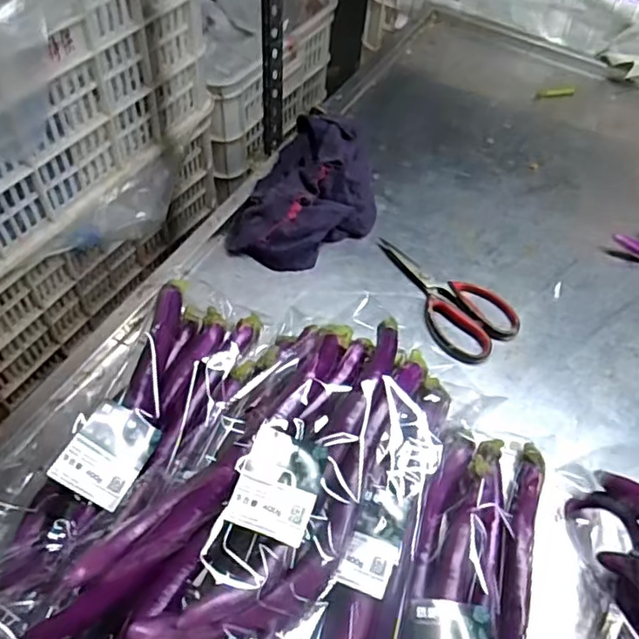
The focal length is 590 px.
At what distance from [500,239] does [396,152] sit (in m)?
0.202

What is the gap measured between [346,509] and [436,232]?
416mm

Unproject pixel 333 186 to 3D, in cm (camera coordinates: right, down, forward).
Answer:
(1.8, -16.7, 74.5)

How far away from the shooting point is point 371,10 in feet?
3.818

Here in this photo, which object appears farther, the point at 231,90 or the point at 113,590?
the point at 231,90

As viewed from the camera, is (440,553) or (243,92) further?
(243,92)

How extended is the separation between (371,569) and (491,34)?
3.144 feet

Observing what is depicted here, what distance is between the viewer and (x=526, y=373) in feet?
2.092

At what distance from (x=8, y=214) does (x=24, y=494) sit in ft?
1.344

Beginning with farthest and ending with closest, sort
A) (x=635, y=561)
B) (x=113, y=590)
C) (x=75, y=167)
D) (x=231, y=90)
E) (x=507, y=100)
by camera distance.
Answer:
(x=231, y=90) → (x=507, y=100) → (x=75, y=167) → (x=635, y=561) → (x=113, y=590)

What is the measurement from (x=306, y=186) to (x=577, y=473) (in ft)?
1.481

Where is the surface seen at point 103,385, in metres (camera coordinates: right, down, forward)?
(-0.216, 0.065, 0.589)

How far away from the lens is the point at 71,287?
0.944 m

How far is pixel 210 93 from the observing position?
3.370 ft

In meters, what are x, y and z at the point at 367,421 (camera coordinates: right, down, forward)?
(0.041, 0.086, 0.498)

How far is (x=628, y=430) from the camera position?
0.604m

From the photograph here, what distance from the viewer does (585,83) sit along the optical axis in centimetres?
99.9

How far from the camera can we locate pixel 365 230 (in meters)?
0.740

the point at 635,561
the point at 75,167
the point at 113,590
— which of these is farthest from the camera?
the point at 75,167

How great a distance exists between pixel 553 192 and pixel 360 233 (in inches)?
11.25

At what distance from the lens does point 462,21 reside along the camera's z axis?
106.5 cm

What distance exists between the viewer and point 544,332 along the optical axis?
0.669 meters
